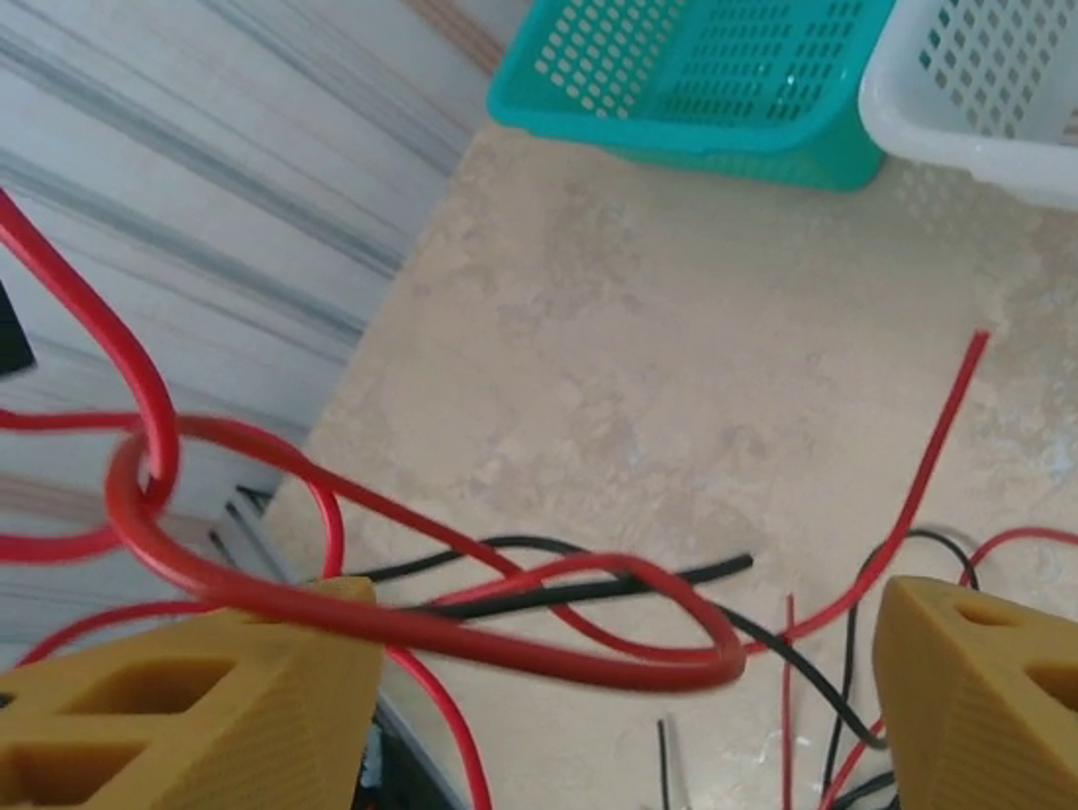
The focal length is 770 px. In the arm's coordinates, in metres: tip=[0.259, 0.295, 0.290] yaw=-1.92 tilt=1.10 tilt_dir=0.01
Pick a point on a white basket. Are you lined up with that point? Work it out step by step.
White basket: pixel (1065, 55)
Spot straight below the gripper: (1048, 720)
Error right in the picture ≈ 0.082 m
Error up in the picture ≈ 0.286 m
Picture right, in the arm's axes = (cos(yaw), sin(yaw)) = (cos(-1.92), sin(-1.92)) = (-0.342, -0.940)
Picture up, in the arm's axes = (-sin(yaw), cos(yaw)) = (0.940, -0.342)
Move = error right × picture right + error up × picture up = 0.082 × (-0.342, -0.940) + 0.286 × (0.940, -0.342) = (0.241, -0.175) m
New position = tip + move = (0.259, 0.295) + (0.241, -0.175) = (0.500, 0.120) m
Distance to move = √(0.241² + (-0.175)²) = 0.298 m
Lined up (within 0.02 m)? 0.298 ≥ 0.02, so no
